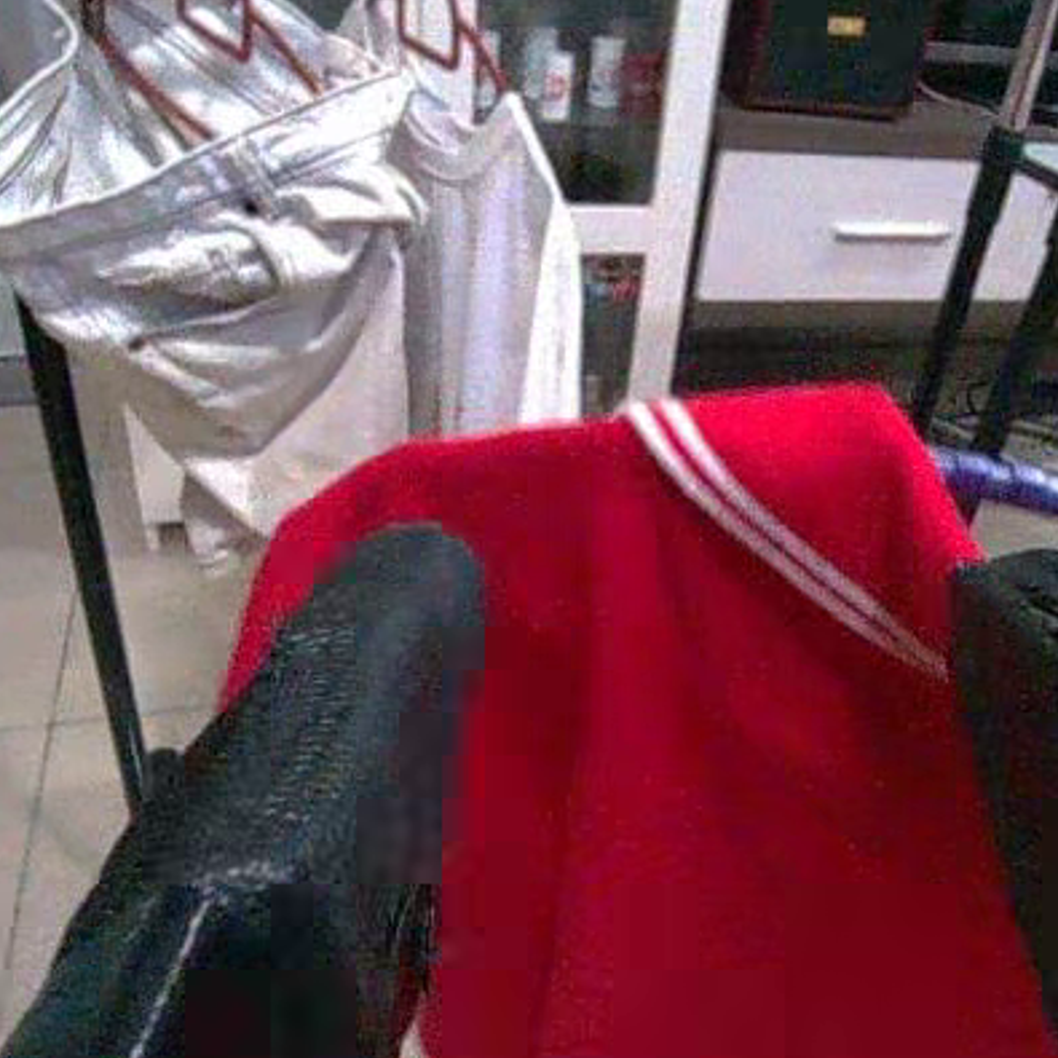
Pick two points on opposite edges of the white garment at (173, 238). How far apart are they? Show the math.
Actual size ~ 22.4 cm
Opposite edges: (50, 331), (395, 72)
Size in pixels = sqrt((395 - 50)**2 + (331 - 72)**2) = 431 px
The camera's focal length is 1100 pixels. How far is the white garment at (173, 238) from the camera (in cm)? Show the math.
Distance from the camera = focal length * actual size / size in pixels = 1100 * 22.4 / 431 = 57.2 cm
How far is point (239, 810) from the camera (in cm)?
6.2
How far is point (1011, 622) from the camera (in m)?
0.085
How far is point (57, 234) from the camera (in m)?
0.527
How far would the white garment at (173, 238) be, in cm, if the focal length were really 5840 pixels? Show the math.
Distance from the camera = focal length * actual size / size in pixels = 5840 * 22.4 / 431 = 303.5 cm
